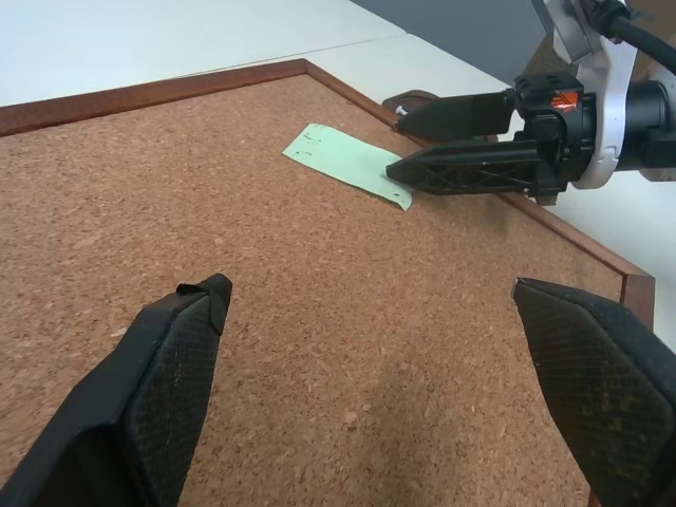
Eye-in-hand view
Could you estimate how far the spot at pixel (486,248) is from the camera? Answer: 8.7 in.
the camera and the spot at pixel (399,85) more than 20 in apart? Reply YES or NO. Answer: NO.
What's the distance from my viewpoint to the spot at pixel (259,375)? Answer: 5.1 in.
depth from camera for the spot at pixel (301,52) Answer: 14.7 in.
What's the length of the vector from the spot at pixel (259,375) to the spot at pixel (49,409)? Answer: 2.2 in.
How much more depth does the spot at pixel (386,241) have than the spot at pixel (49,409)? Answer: 3.7 in.
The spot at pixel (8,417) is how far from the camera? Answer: 4.0 in.
